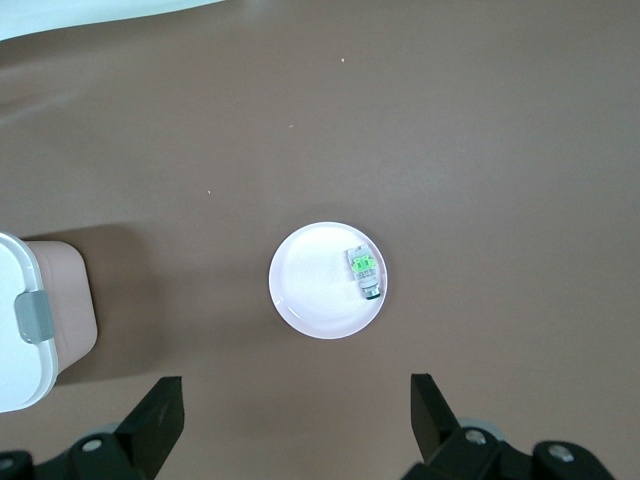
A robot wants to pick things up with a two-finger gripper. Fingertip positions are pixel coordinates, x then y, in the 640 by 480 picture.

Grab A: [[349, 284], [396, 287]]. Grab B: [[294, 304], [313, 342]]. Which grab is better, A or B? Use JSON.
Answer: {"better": "A", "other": "slips"}

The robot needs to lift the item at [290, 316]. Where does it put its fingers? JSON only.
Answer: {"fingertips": [[344, 278], [394, 253]]}

